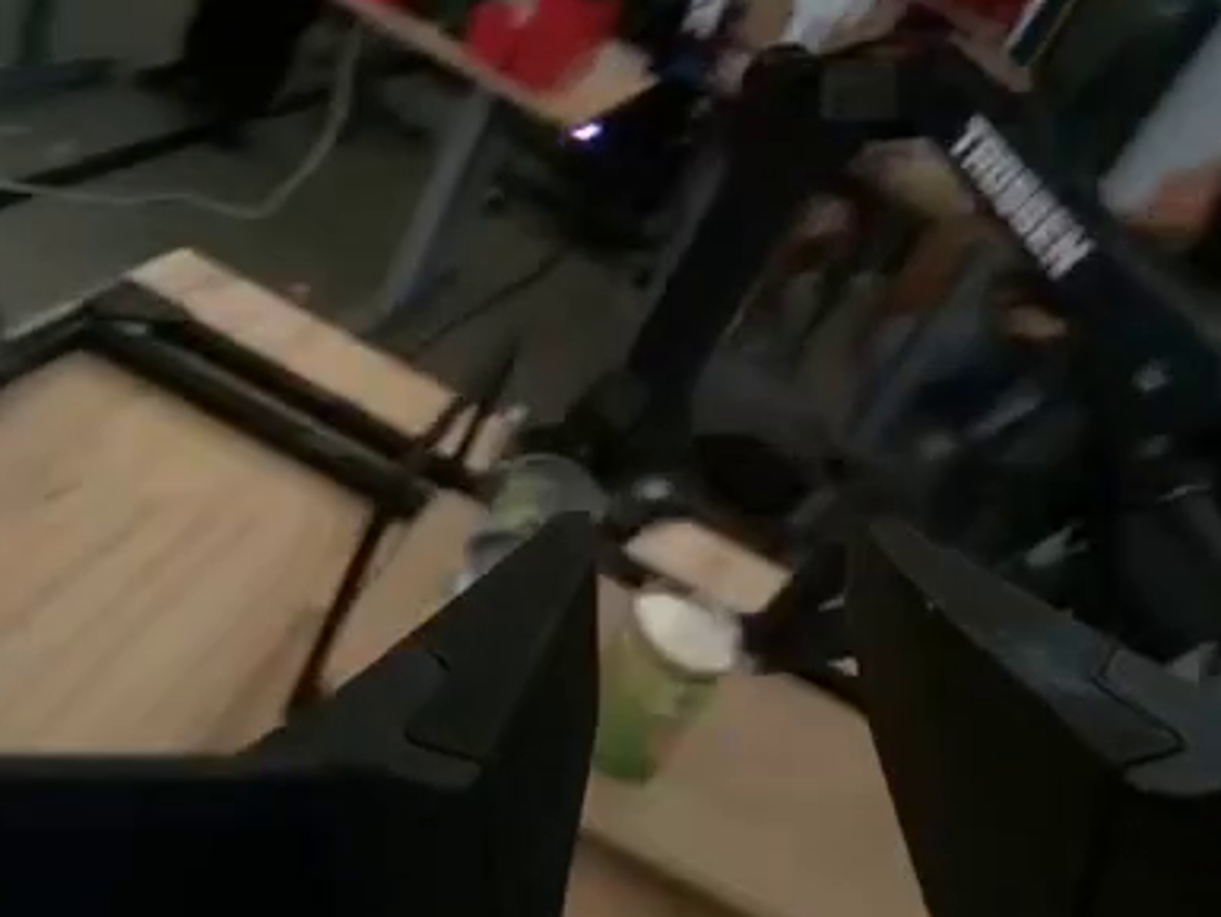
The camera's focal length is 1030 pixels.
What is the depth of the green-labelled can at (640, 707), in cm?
59.8
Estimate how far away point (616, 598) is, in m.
0.727
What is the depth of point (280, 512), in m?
0.708
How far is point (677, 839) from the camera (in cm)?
58.1
